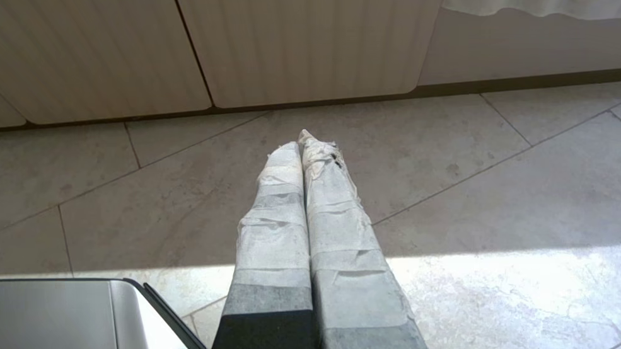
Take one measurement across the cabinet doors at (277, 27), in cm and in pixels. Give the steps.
True span ≈ 41.5 cm
Edge pixels: (188, 27), (433, 27)
Apparent span = 433 − 188 = 245 px
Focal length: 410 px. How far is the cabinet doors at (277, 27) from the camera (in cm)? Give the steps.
Depth = focal length × true span ÷ apparent span = 410 × 41.5 ÷ 245 = 69.4 cm
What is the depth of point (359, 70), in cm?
77.7
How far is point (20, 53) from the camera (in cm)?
72.6
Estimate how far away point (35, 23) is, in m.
0.67
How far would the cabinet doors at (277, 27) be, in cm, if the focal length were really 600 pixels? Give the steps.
Depth = focal length × true span ÷ apparent span = 600 × 41.5 ÷ 245 = 101.6 cm
